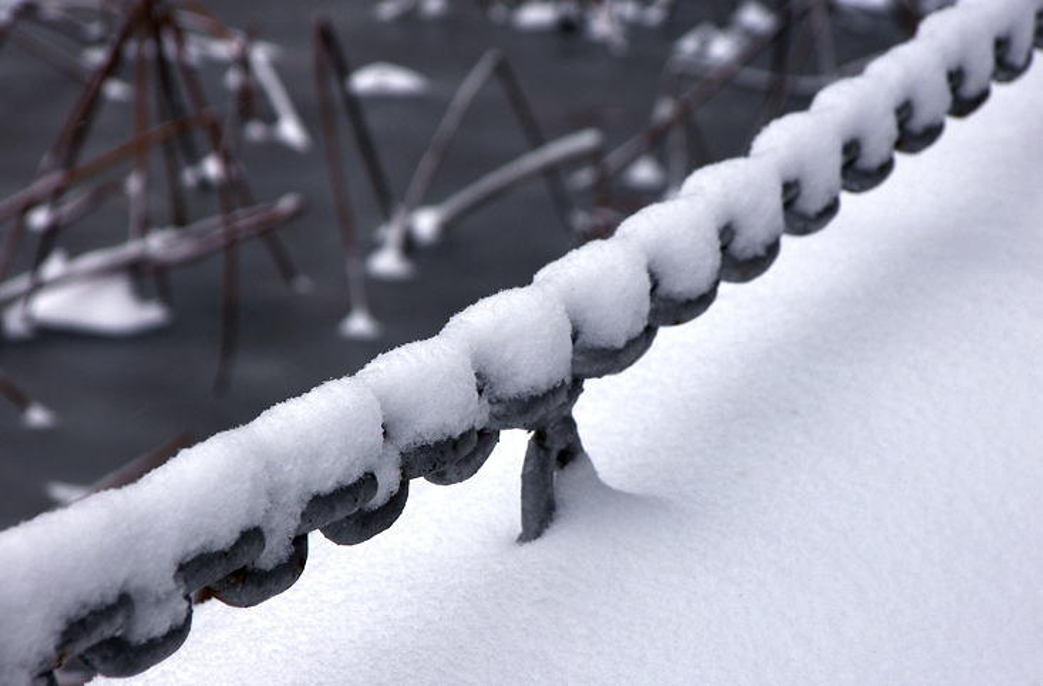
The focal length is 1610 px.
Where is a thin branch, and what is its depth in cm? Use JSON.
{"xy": [337, 170], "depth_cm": 229.4}
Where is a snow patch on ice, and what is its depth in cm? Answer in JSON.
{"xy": [387, 81], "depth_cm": 255.7}
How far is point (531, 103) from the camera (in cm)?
253.5
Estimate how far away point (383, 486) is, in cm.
95.2
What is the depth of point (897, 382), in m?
1.202
